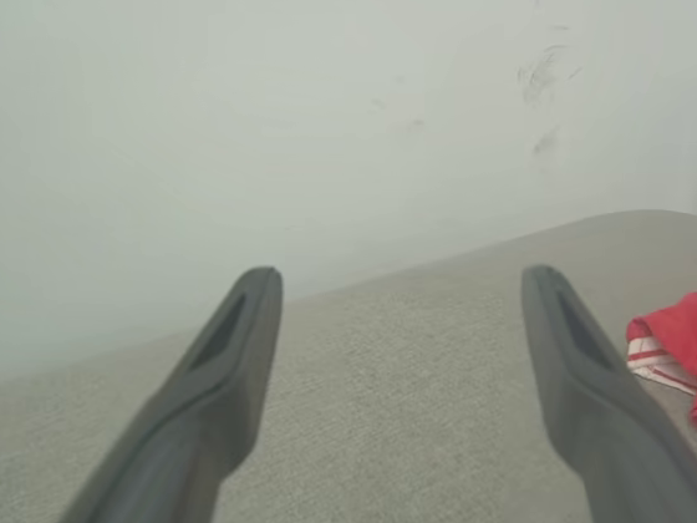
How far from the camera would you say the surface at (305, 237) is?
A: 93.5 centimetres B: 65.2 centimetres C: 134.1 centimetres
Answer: B
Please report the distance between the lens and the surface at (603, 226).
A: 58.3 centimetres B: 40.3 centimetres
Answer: A
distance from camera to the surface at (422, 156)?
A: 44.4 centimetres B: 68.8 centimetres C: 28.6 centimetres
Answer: B
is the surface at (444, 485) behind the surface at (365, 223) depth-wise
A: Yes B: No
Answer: B
